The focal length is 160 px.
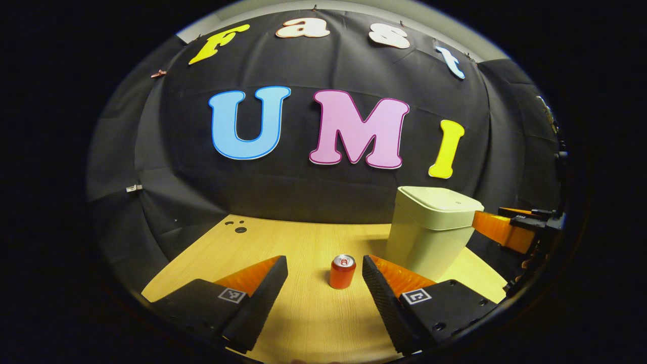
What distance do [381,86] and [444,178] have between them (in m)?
0.526

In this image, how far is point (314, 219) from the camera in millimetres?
692

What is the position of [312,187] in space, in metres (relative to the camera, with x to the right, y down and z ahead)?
(-0.047, 0.005, 0.627)

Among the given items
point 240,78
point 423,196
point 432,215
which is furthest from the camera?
point 240,78

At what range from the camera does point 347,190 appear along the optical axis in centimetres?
63.6

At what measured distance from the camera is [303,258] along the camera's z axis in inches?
18.94

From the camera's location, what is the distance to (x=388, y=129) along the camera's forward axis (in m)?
0.544

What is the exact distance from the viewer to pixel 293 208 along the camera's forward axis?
0.665 meters

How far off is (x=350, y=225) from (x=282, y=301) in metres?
0.496

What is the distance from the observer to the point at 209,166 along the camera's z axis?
0.542 metres

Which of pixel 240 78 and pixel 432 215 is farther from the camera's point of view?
pixel 240 78

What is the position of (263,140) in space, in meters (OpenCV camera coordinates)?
(-0.218, -0.185, 0.526)

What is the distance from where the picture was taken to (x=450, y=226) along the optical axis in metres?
0.240

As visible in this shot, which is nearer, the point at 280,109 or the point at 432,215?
the point at 432,215

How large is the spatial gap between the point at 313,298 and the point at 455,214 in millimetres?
393

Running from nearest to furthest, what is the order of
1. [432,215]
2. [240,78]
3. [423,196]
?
1. [432,215]
2. [423,196]
3. [240,78]

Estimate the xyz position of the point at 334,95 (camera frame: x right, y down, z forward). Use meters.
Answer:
(0.038, -0.369, 0.495)

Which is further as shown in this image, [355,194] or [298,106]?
[355,194]

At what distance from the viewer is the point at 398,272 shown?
109 mm

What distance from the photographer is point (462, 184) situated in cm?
60.5

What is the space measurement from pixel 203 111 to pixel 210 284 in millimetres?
704

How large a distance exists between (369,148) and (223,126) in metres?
0.566

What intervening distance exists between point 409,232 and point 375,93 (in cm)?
54.5
